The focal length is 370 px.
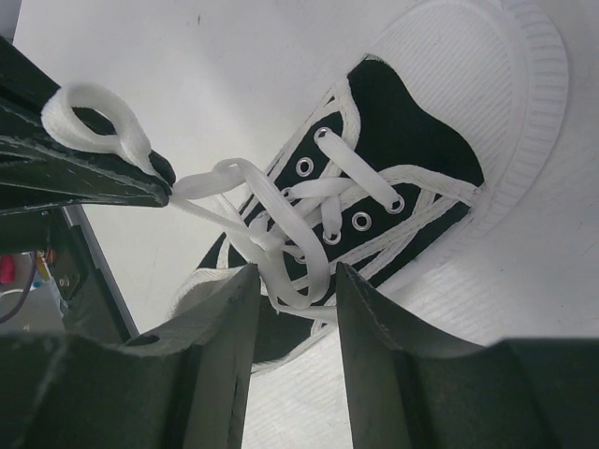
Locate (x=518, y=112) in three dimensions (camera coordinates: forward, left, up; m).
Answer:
(0.128, -0.077, 0.041)

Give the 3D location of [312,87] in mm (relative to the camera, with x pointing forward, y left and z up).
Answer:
(219, -7, 85)

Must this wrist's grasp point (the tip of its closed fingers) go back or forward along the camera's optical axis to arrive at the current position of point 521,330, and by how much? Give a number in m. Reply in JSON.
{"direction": "forward", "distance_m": 0.019}

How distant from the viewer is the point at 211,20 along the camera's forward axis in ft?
0.86

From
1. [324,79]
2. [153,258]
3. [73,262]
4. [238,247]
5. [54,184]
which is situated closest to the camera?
[54,184]

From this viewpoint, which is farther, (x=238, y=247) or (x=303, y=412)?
(x=303, y=412)

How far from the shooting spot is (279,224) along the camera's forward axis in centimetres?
15.2

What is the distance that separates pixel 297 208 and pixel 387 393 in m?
0.10

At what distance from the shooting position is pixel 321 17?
20.9cm

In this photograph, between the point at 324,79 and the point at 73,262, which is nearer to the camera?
the point at 324,79

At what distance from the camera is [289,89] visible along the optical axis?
0.23 meters

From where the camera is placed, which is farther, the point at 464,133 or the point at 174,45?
the point at 174,45

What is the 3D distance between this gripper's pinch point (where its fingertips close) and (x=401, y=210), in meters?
0.05

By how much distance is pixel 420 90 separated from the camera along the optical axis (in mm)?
144

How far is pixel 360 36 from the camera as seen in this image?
0.20 m

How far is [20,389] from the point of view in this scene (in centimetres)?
3.1

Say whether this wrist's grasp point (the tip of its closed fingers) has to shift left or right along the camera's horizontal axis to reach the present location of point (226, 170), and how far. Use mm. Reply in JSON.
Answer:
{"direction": "left", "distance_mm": 30}

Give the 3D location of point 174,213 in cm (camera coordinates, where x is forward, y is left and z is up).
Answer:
(31.7, 11.0, 1.4)

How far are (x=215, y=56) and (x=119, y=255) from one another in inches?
9.35

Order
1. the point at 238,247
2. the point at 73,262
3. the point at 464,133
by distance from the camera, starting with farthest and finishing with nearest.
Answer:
the point at 73,262, the point at 238,247, the point at 464,133

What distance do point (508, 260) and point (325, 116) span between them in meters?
0.11

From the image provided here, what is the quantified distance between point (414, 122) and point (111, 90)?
0.32 metres

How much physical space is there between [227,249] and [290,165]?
0.05m

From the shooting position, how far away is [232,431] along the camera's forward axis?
0.335ft

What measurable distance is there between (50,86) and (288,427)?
26.0 centimetres

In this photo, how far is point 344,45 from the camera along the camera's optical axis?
20.2cm

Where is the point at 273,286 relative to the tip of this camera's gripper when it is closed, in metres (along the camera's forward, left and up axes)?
(0.006, 0.010, -0.007)
